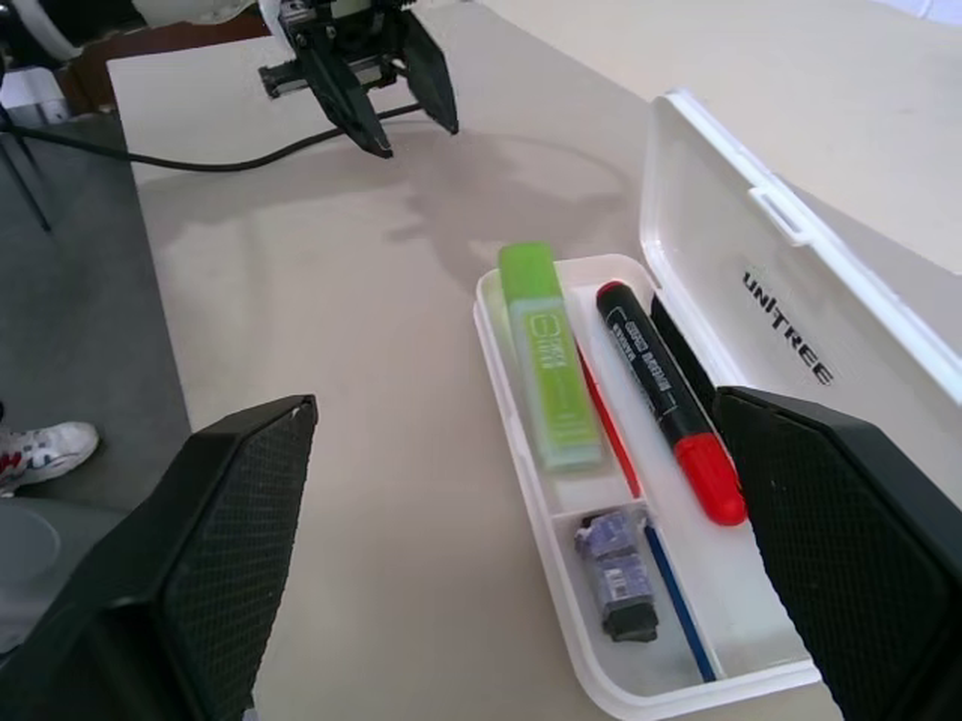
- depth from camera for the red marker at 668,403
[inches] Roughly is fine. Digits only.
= 10
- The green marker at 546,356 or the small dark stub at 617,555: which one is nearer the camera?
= small dark stub
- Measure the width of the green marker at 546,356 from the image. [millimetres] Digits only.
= 25
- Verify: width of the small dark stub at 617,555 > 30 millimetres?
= No.
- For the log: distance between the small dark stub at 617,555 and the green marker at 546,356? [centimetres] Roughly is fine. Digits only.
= 9
